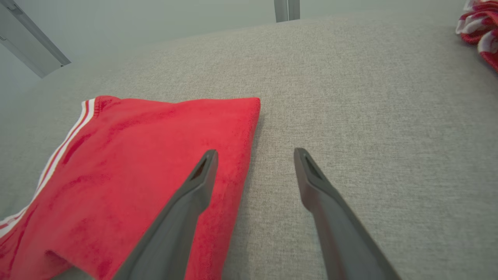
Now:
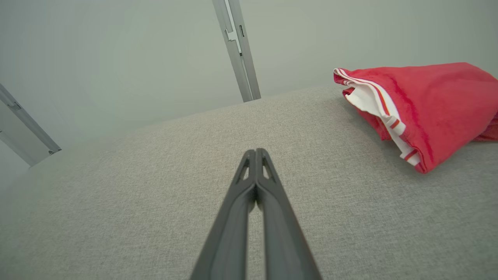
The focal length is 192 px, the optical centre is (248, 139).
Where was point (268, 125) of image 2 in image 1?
[321, 56]
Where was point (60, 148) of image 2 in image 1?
[69, 61]
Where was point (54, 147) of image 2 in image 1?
[64, 60]
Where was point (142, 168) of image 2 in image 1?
[148, 96]
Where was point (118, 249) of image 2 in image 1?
hidden
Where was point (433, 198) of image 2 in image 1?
out of view
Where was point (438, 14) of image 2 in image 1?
out of view
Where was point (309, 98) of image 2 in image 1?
[384, 23]
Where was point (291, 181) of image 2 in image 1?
[355, 146]
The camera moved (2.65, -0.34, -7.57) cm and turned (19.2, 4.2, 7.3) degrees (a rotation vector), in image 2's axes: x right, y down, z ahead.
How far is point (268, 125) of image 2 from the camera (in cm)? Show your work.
In image 1: (321, 56)
Lens distortion: small
Corrected for the turn = (321, 56) rotated by (-19.2, -4.2, -7.3) degrees = (294, 119)
Shift in x = 294 - 268 = 26 px
Pixels from centre = 294 - 248 = 46 px
Depth = (focal length * move right - pixels from centre * move ahead) / shift = (192 * 2.65 - 46 * (-7.57)) / 26 = (508.8 - (-348.22)) / 26 = 857.02 / 26 = 33.0 cm
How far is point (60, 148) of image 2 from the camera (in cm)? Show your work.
In image 1: (69, 61)
Lens distortion: too large to triangulate
Estimated depth ~ 92.2 cm
